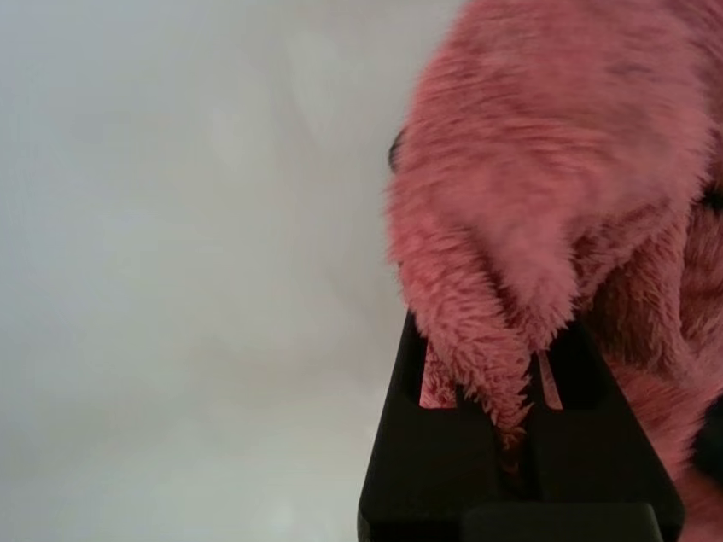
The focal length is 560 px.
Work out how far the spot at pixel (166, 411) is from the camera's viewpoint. around 200 mm
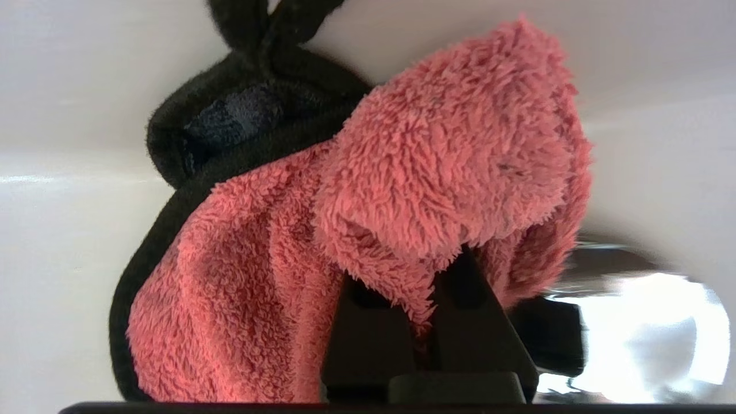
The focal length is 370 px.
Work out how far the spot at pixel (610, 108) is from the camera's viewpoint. around 110 mm
